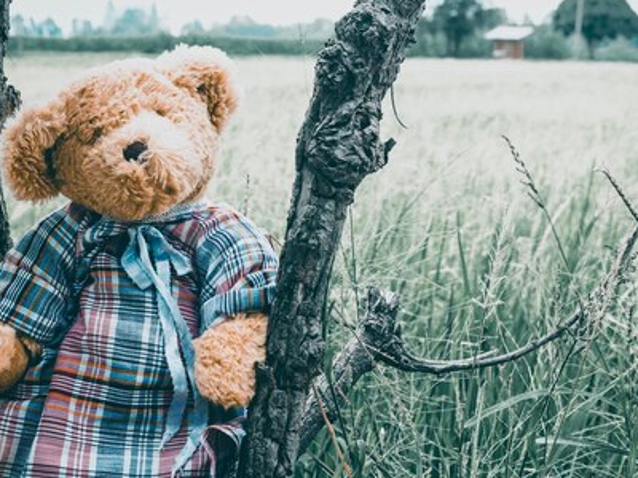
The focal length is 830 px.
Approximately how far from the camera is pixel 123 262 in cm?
94

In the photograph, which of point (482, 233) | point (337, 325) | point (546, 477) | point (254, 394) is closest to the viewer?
point (254, 394)

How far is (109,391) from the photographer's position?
3.01 feet

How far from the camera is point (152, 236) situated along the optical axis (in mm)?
970

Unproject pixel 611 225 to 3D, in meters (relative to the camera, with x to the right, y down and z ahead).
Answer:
(0.89, -0.04, 2.46)

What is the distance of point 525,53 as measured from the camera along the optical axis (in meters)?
26.9

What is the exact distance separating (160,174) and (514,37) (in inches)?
847

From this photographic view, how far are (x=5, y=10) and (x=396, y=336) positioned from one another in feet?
2.08

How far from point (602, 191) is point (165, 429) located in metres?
2.60

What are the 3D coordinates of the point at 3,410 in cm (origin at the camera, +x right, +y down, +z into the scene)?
(-36, 20, 96)

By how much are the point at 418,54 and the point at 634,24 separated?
20.0ft

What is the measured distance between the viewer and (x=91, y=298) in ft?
3.13

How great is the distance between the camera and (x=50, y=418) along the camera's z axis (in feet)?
2.99

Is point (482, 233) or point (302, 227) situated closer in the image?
point (302, 227)

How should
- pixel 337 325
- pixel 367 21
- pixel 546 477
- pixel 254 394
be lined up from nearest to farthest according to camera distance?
1. pixel 367 21
2. pixel 254 394
3. pixel 546 477
4. pixel 337 325

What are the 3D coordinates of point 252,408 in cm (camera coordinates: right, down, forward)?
(-7, 18, 87)

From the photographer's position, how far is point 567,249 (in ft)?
7.29

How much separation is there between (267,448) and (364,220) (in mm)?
1674

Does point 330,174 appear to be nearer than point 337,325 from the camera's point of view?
Yes

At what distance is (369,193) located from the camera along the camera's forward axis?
101 inches

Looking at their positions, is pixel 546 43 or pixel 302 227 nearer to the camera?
pixel 302 227

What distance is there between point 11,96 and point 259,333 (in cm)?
51

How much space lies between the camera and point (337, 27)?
751 millimetres
